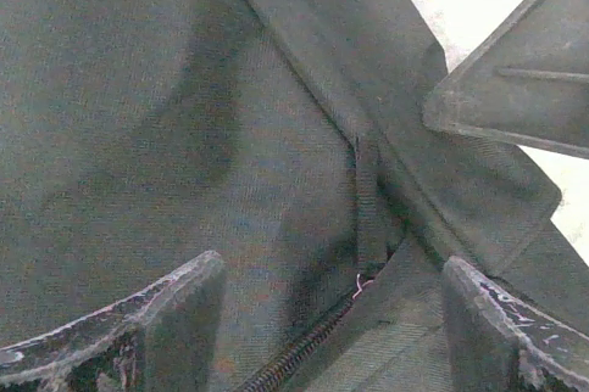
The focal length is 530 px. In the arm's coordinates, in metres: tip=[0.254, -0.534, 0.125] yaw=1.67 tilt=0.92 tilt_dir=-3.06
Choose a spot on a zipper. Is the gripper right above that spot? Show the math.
Zipper: pixel (278, 370)
Going straight down, the gripper lands at: (334, 254)
Offset right in the image ≈ -0.017 m
Offset up in the image ≈ -0.039 m
Image right, in the arm's axes = (cos(yaw), sin(yaw)) = (cos(1.67), sin(1.67)) = (-0.099, 0.995)
Image up, in the arm's axes = (-sin(yaw), cos(yaw)) = (-0.995, -0.099)
Move = offset right × image right + offset up × image up = -0.017 × (-0.099, 0.995) + (-0.039) × (-0.995, -0.099) = (0.040, -0.013) m
Target = tip + move = (0.254, -0.534) + (0.040, -0.013) = (0.294, -0.547) m
Length of the move = √(0.040² + (-0.013)²) = 0.042 m
Lined up (within 0.02 m)? 0.042 ≥ 0.02, so no
